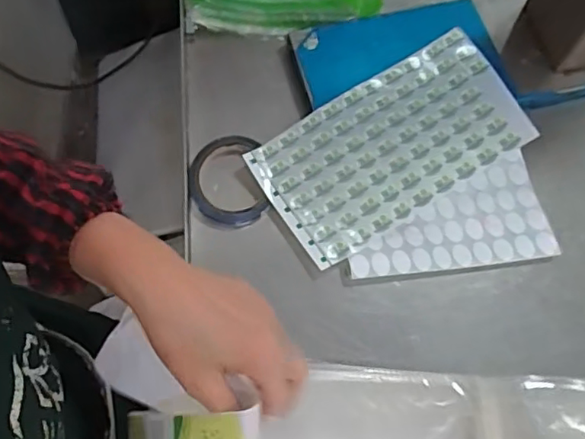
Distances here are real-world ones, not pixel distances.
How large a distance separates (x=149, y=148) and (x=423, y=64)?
85.7 centimetres

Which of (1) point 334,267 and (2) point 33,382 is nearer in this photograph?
(2) point 33,382

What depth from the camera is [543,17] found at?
63.9 centimetres

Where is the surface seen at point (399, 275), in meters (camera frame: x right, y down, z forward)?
(0.099, 0.054, 0.565)

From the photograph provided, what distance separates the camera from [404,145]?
60.3 cm

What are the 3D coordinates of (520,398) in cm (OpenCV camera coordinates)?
(18.7, 15.0, 51.0)

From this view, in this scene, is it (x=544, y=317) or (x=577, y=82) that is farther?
(x=577, y=82)

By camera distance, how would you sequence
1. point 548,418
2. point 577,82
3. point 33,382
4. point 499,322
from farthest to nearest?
point 577,82 > point 499,322 > point 548,418 > point 33,382

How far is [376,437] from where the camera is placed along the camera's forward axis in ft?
1.64

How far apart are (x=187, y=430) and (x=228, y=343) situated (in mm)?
71

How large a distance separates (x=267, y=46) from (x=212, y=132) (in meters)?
0.12

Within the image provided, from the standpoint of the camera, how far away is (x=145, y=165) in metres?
1.35

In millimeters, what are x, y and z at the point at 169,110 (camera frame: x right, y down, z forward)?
(-284, -249, 1292)

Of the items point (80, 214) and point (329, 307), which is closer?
point (80, 214)

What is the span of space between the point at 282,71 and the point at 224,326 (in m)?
0.36

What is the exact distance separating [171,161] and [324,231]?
0.86 metres

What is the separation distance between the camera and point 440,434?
50.6cm

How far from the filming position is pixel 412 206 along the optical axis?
0.59 meters

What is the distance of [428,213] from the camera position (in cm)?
59.2

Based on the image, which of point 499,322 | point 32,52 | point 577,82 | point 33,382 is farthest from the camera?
point 32,52

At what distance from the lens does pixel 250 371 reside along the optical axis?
0.35 meters

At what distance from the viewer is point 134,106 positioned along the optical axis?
1286 mm

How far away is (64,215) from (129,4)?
40.74 inches
